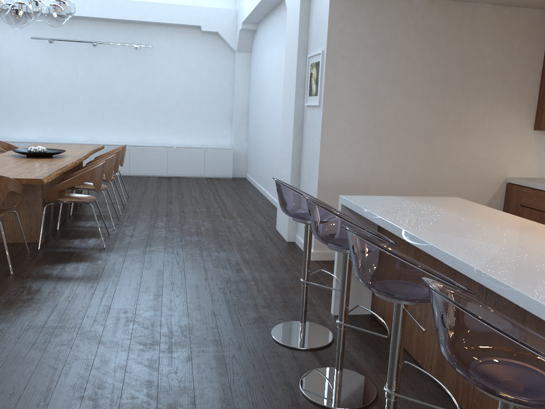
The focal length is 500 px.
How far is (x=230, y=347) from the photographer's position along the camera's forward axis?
3030mm

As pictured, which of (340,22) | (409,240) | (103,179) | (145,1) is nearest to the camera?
(409,240)

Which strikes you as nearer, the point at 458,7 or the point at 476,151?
the point at 458,7

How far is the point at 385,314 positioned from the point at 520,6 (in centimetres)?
339

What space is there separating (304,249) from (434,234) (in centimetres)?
90

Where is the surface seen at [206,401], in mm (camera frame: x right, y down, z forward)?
(-323, 964, 2462)

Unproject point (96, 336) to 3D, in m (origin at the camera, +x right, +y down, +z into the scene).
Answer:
(-1.08, 0.81, 3.09)

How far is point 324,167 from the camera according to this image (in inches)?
187

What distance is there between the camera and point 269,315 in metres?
3.54

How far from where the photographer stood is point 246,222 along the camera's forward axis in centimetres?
642

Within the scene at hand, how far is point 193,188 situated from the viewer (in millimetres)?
8840

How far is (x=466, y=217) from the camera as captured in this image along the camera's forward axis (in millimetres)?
2917

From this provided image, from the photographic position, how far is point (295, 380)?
2701 millimetres

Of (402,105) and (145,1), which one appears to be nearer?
(402,105)

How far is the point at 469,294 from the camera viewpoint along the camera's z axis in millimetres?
2447

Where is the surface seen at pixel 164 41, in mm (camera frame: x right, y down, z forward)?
(-2159, -3265, 10087)

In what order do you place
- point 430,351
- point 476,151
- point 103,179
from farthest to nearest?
point 103,179
point 476,151
point 430,351

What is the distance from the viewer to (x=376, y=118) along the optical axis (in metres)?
4.77

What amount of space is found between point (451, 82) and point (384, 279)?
3.71 metres

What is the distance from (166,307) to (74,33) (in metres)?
7.99

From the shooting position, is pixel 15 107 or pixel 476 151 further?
pixel 15 107

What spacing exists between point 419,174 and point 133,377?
3403 mm

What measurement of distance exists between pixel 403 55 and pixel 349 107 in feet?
2.29
